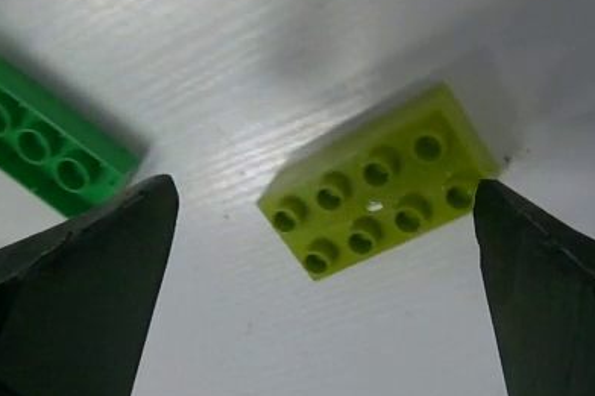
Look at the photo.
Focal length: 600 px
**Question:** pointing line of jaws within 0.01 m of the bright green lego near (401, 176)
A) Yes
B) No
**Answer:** B

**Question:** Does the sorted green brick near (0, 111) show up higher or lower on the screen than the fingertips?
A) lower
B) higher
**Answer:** B

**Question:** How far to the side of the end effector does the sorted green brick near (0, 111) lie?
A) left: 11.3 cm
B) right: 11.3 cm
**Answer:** A

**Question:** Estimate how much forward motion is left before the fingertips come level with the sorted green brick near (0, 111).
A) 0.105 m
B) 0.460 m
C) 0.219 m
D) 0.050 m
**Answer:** D

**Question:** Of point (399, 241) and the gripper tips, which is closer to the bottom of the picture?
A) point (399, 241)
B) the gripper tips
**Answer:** A

